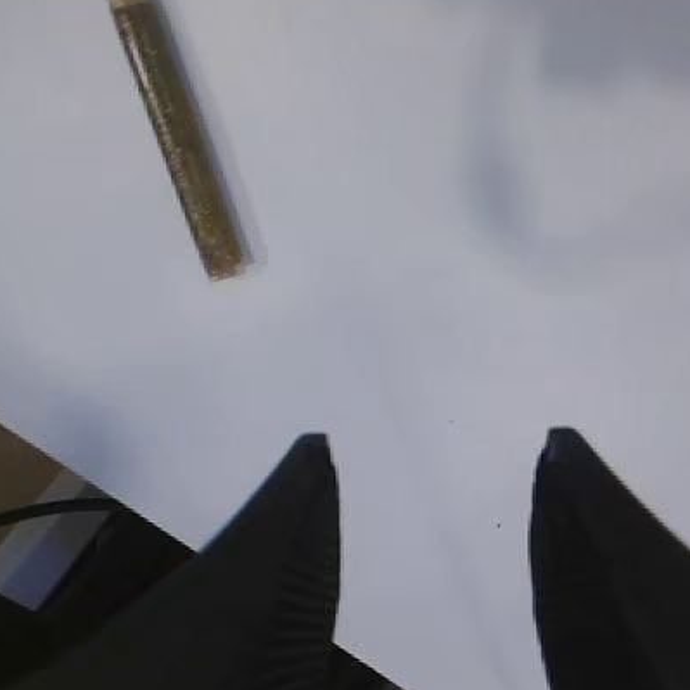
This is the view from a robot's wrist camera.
Horizontal and vertical move so the jaws point at the gold glitter glue pen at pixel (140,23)?
(1) 9 cm right, 3 cm up
(2) 9 cm left, 3 cm down
(3) 9 cm right, 3 cm down
(4) 9 cm left, 3 cm up
4
From the tips of the fingers, how far forward along the approach axis is the gold glitter glue pen?
(1) 44 cm
(2) 20 cm
2
